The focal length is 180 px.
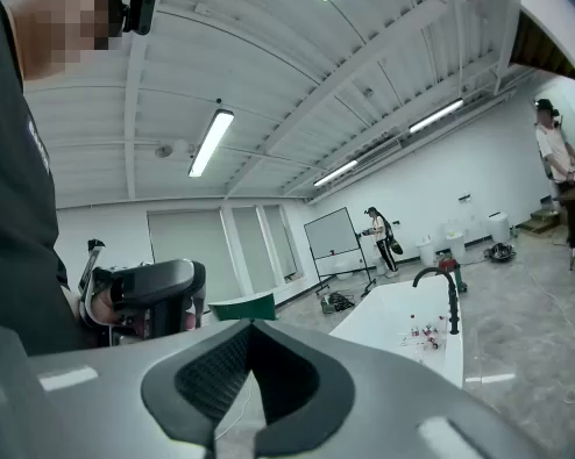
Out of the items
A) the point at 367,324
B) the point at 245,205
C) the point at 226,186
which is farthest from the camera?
the point at 245,205

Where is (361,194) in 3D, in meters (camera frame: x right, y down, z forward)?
(2.170, -1.010, 5.040)

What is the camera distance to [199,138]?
2.11 metres

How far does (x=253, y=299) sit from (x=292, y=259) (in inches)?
84.83

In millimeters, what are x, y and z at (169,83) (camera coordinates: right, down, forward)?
(-1074, -1450, 1167)

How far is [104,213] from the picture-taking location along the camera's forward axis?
213.6 centimetres

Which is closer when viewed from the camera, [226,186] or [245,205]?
[226,186]

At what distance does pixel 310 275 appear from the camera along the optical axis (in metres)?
4.93

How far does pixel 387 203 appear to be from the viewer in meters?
4.59

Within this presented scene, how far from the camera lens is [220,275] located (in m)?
3.47

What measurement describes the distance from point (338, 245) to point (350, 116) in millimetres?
2648

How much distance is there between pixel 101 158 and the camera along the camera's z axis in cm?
147.5

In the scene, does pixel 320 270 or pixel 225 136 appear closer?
pixel 225 136

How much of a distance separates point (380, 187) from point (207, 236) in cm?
461.5

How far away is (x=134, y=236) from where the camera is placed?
2457 millimetres

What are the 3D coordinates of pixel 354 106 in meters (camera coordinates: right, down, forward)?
(1.123, -1.942, 2.463)

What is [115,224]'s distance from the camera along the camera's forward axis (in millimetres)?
2258

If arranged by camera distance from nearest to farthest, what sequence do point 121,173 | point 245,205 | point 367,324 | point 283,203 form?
point 367,324 → point 121,173 → point 245,205 → point 283,203

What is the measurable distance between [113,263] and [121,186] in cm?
137.6

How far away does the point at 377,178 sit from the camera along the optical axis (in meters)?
4.67

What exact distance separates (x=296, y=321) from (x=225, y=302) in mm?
1313

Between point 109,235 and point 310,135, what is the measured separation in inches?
158.58

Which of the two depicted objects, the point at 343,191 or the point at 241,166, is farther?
the point at 343,191
